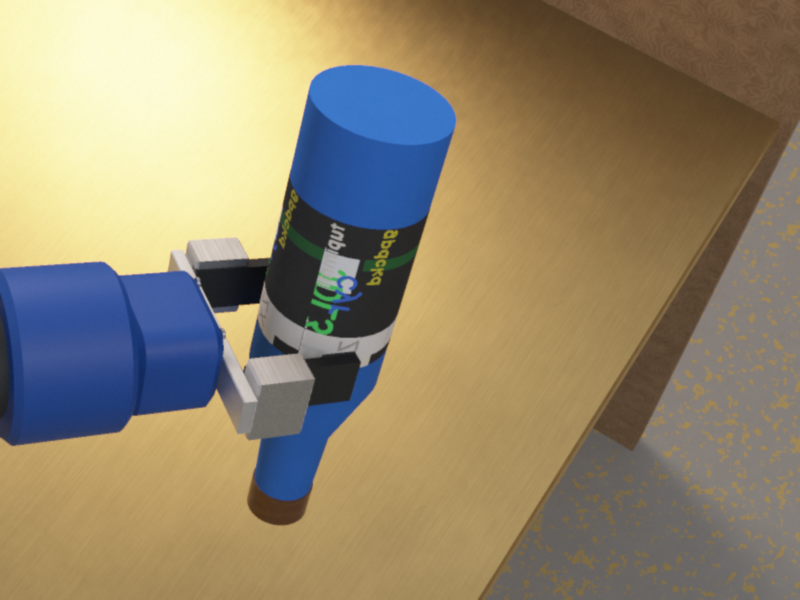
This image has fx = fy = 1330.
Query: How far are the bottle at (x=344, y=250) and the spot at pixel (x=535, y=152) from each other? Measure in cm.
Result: 47.9 centimeters
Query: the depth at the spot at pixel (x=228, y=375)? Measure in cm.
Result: 54.4 centimeters
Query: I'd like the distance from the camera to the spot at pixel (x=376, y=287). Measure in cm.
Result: 54.9 centimeters
